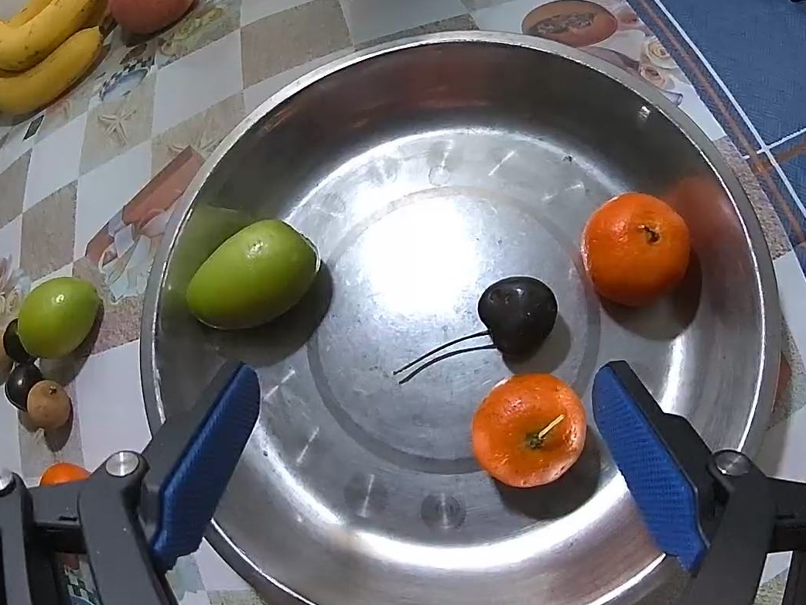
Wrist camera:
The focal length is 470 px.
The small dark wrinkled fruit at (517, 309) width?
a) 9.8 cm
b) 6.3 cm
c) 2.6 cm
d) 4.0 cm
c
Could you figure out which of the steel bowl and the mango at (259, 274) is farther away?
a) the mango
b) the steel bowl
b
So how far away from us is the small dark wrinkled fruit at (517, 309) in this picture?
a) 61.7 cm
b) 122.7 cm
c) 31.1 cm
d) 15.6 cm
d
